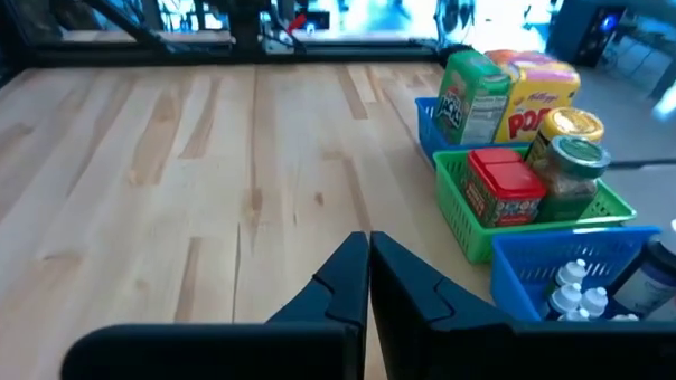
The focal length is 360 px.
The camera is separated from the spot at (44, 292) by 293 mm.
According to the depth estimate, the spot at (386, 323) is 83 mm from the camera.
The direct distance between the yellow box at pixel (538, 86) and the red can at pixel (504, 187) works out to 143 mm.
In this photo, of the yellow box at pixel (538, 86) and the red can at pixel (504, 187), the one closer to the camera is the red can.
